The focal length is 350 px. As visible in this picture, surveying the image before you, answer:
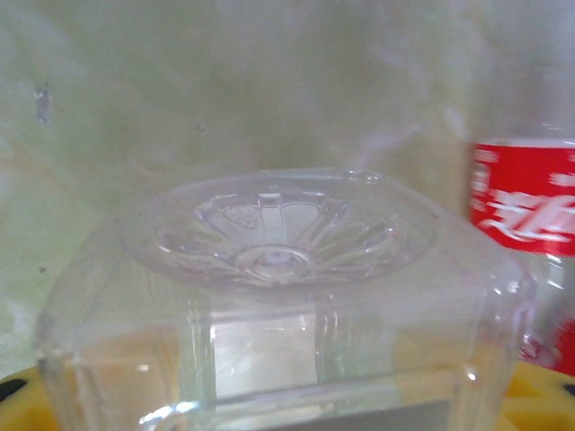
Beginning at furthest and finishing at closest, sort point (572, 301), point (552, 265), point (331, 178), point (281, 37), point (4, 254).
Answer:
point (572, 301), point (552, 265), point (331, 178), point (281, 37), point (4, 254)

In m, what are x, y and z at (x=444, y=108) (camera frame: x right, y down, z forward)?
(0.077, -0.053, 0.172)

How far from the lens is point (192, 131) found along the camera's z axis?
12.1 cm

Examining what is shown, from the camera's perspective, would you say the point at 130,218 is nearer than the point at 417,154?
Yes

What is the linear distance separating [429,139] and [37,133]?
0.159 metres

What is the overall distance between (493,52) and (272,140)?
0.435 ft

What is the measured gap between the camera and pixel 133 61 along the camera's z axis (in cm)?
10.9

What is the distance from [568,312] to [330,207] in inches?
9.16

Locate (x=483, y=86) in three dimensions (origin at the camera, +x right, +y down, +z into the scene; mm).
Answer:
(102, -67, 182)

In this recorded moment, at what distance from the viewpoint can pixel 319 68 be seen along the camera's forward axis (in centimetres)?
13.8

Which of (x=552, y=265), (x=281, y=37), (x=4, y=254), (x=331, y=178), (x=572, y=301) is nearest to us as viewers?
(x=4, y=254)

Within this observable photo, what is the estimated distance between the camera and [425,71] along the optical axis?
162 mm

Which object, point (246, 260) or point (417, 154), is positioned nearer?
point (246, 260)

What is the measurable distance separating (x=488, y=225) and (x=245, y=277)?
116 mm

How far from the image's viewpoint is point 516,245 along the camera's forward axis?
15.6 centimetres

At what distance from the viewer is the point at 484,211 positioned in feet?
0.547

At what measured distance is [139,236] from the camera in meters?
0.121

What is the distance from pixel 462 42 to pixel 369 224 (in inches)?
3.91

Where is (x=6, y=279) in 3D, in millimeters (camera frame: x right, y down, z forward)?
(-85, 19, 106)

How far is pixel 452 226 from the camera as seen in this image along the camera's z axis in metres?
0.188

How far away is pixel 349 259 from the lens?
160 millimetres

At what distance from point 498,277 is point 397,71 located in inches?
5.40

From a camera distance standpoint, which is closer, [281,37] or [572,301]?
[281,37]
